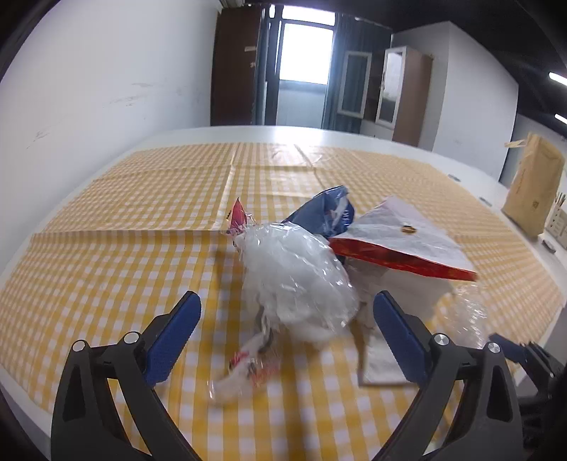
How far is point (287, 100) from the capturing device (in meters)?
2.98

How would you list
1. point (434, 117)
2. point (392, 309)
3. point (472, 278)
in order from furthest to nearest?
1. point (434, 117)
2. point (472, 278)
3. point (392, 309)

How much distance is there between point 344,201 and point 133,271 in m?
0.24

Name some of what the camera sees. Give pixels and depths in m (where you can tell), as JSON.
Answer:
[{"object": "brown paper bag", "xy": [535, 188]}, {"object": "blue wrapper", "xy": [326, 209], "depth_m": 0.188}, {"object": "yellow checked tablecloth", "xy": [106, 248], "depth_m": 0.221}]

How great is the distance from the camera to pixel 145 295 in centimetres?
18.0

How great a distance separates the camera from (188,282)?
0.20 meters

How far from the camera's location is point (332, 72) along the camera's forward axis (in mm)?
2485

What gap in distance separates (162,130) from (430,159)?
1.45 metres

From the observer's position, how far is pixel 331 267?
14.7cm

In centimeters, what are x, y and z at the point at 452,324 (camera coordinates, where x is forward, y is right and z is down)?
(17.6, 18.5, 9.8)

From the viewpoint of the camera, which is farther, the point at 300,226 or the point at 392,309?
the point at 300,226

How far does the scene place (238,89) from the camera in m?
1.83

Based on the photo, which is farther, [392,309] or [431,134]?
[431,134]

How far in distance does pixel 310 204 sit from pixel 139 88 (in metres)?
1.02

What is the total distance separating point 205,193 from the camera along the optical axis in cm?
36.1

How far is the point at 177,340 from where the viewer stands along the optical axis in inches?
3.06

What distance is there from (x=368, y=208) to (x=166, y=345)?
366 mm

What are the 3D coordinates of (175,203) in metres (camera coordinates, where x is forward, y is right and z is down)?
(0.328, -0.183, -0.054)
